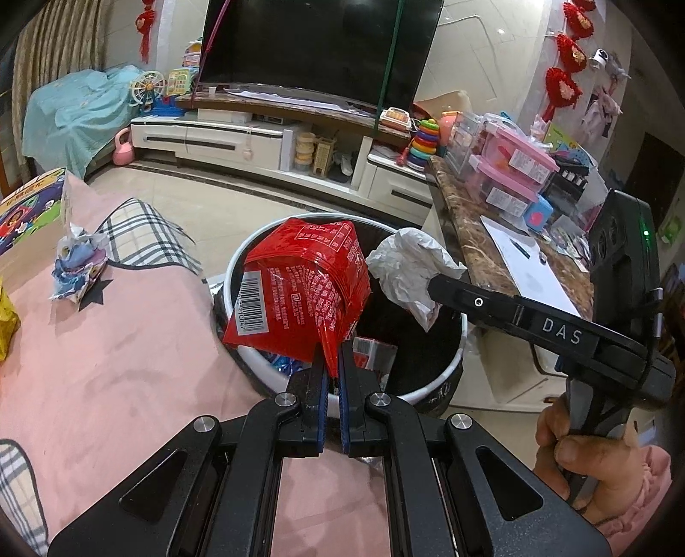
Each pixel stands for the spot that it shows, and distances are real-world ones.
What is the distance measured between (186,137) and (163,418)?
1.524 meters

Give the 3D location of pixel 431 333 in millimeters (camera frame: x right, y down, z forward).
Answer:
(100, 51, 244)

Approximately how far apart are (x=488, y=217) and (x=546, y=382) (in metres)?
0.461

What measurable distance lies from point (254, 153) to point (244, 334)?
127.9cm

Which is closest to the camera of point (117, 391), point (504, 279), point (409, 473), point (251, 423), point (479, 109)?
point (409, 473)

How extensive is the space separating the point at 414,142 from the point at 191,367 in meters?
1.159

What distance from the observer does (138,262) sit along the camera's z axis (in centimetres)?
21.0

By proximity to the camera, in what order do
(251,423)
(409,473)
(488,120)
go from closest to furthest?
(409,473) < (251,423) < (488,120)

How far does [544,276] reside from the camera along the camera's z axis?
41.1 centimetres

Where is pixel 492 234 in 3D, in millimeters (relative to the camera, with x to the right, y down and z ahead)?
(328, -96, 454)

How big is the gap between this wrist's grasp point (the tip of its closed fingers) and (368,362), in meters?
0.168

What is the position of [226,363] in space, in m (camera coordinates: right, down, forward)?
(-0.071, 0.056, 0.165)

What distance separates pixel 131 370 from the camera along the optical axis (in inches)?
5.70

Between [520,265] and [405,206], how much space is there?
79.2cm

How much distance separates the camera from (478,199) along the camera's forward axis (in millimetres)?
550

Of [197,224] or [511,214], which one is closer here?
[511,214]

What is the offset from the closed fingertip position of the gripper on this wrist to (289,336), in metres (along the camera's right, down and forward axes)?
(-0.017, -0.012, -0.020)

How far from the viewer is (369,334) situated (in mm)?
315

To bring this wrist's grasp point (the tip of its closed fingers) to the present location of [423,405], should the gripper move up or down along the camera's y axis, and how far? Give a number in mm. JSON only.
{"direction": "down", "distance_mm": 49}

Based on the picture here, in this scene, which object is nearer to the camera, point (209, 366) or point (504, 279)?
point (209, 366)

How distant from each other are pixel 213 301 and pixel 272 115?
1190 millimetres

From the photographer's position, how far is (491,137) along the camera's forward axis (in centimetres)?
47.2

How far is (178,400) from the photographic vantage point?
0.142 metres

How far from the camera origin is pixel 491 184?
50.5 centimetres

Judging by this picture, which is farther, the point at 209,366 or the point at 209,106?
the point at 209,106

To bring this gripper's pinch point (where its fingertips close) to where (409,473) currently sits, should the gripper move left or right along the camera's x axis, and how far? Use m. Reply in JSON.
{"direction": "right", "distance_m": 0.019}

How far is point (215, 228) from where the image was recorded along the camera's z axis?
3.386 feet
